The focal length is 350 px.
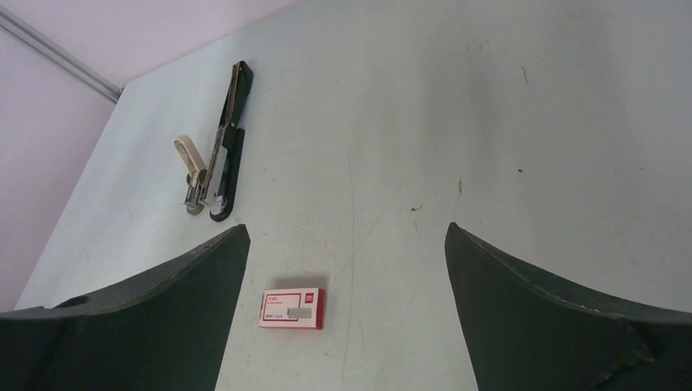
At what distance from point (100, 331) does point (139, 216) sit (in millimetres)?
589

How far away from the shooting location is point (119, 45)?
2.505ft

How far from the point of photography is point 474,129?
356mm

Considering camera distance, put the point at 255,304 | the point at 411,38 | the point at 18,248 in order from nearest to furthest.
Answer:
the point at 255,304
the point at 411,38
the point at 18,248

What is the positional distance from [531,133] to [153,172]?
1.913 feet

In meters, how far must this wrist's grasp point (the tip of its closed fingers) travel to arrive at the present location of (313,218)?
0.254

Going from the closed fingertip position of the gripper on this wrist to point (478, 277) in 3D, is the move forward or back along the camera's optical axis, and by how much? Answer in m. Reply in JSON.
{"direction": "back", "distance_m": 0.037}

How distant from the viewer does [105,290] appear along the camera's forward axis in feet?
0.265

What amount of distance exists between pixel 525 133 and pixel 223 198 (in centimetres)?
36.8

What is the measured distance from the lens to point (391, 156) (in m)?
0.389

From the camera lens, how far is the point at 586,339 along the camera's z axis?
0.062 metres

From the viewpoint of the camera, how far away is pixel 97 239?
59.7cm

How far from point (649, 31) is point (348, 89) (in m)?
0.315

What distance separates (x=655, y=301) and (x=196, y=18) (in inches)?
31.62

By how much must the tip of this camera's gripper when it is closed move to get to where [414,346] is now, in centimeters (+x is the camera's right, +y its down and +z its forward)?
(5.6, 10.9, 14.1)

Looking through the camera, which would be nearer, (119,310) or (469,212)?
(119,310)

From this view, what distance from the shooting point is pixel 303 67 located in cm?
54.1

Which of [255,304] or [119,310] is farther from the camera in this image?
[255,304]

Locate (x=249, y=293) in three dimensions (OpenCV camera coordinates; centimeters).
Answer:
(-11.2, 11.0, 39.4)

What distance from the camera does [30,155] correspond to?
73.5cm

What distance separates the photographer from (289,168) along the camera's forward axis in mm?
455

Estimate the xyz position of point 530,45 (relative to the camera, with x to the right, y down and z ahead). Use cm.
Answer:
(19.3, -16.1, 37.1)

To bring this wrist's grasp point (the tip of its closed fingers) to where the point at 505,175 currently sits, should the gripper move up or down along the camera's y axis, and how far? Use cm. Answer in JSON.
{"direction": "up", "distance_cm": 3.5}

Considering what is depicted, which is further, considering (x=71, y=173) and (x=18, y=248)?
(x=71, y=173)

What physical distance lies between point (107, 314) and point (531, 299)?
88 millimetres

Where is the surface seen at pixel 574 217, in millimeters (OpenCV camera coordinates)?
(180, 17, 279)

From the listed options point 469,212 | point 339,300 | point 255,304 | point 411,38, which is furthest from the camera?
point 411,38
